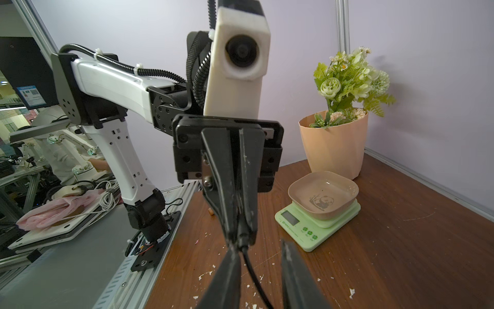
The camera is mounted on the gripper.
| the electronic scale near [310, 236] horizontal side vs hand | Right. |
| L/R offset from the fingertips to the flower pot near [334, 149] | 21cm to the right. |
